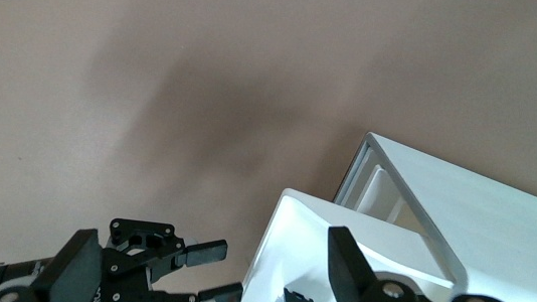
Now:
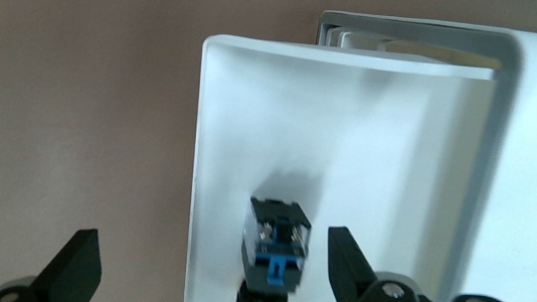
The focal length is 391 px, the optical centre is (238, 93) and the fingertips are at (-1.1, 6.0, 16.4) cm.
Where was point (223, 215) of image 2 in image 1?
[263, 292]
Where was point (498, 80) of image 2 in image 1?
[454, 289]
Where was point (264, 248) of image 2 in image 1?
out of view
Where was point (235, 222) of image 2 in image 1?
[269, 298]
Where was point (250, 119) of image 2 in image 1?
[298, 241]
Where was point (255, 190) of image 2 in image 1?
[288, 283]
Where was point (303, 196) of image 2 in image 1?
[317, 296]
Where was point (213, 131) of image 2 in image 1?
[273, 243]
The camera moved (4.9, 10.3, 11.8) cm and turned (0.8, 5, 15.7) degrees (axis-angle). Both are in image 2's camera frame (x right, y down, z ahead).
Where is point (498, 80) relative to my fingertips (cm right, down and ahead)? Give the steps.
Match in image 1: (454, 289)
Lens distortion: small
With the camera's turn undone = (454, 289) rotated by (-0.8, -5, -15.7) degrees = (456, 228)
Parallax in y = 228 - 80 = 148 px
Pixels from centre = 228 - 93 = 135 px
Depth = (focal length * move down - pixels from centre * move ahead) / parallax = (391 * 10.3 - 135 * 11.8) / 148 = (4027.3 - 1593) / 148 = 2434.3 / 148 = 16.4 cm
Right of the camera = (x - centre x) * depth / focal length = (498 - 238) * 16.4 / 391 = 10.9 cm
Down from the camera = (y - centre y) * depth / focal length = (80 - 93) * 16.4 / 391 = -0.5 cm
Offset = (right, down, depth) - fingertips = (10.9, -0.5, 16.4) - (-1.1, 6.0, 16.4) = (12.0, -6.5, 0.0) cm
Between the fingers? no
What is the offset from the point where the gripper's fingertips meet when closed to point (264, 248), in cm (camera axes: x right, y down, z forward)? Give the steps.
Match in image 1: out of view, so can't triangulate
Depth by eye ~ 19.9 cm
Right of the camera = (x - centre x) * depth / focal length = (264 - 238) * 19.9 / 391 = 1.3 cm
Down from the camera = (y - centre y) * depth / focal length = (248 - 93) * 19.9 / 391 = 7.9 cm
Offset = (right, down, depth) - fingertips = (1.3, 7.9, 19.9) - (-1.1, 6.0, 16.4) = (2.4, 1.9, 3.5) cm
Between the fingers? no
